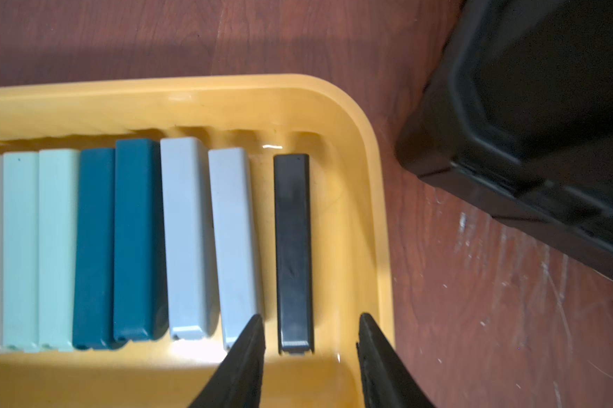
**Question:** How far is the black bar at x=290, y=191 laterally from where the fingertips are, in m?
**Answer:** Left: 0.021 metres

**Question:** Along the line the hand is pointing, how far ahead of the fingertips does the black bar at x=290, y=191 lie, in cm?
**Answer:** ~10.3 centimetres

